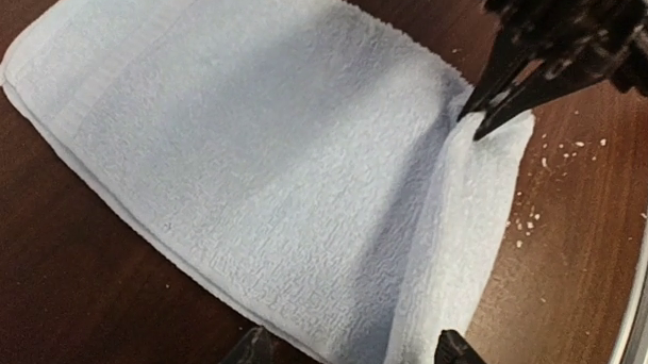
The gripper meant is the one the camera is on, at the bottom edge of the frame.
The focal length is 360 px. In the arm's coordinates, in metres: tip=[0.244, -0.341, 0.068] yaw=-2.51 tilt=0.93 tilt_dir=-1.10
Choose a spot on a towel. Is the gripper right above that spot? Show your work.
Towel: pixel (272, 135)
Where the gripper would land: (327, 345)
Offset right in the image ≈ -0.030 m
Offset up in the image ≈ 0.090 m
Image right, in the arm's axes = (cos(yaw), sin(yaw)) = (cos(-2.51), sin(-2.51)) = (-0.807, -0.590)
Image up, in the arm's axes = (-sin(yaw), cos(yaw)) = (0.590, -0.807)
Move = offset right × image right + offset up × image up = -0.030 × (-0.807, -0.590) + 0.090 × (0.590, -0.807) = (0.077, -0.055) m
Target = tip + move = (0.244, -0.341) + (0.077, -0.055) = (0.321, -0.396) m
Distance to move = √(0.077² + (-0.055)²) = 0.095 m
Lined up (within 0.02 m)? 0.095 ≥ 0.02, so no
